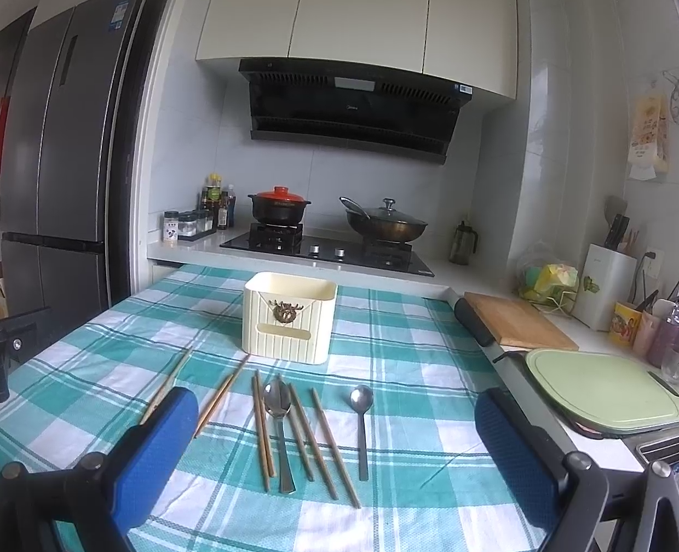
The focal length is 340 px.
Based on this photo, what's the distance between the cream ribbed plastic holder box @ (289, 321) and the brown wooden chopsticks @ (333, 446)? 23.9 centimetres
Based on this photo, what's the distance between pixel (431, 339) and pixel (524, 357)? 24.7 centimetres
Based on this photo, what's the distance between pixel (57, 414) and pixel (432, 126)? 151.1 centimetres
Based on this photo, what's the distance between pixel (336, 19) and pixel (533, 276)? 115.2 centimetres
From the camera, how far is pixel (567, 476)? 5.9 centimetres
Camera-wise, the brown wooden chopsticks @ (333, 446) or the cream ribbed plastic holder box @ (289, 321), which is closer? the brown wooden chopsticks
